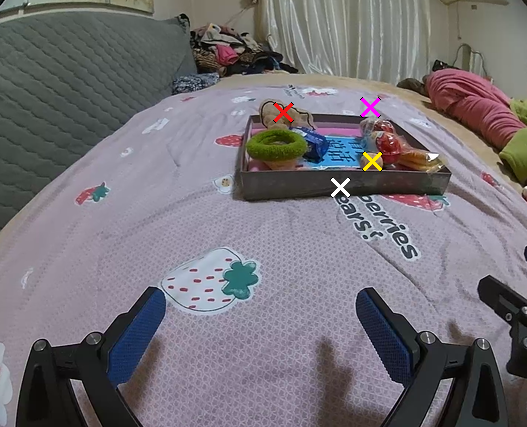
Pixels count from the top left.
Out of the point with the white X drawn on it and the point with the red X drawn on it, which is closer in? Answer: point with the white X drawn on it
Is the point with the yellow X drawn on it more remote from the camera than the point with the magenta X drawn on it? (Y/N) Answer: N
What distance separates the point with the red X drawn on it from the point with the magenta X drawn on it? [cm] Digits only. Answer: 32.7
